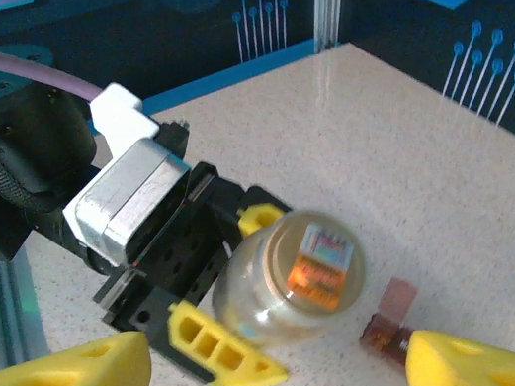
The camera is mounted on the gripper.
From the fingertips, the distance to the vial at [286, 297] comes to 34 millimetres.
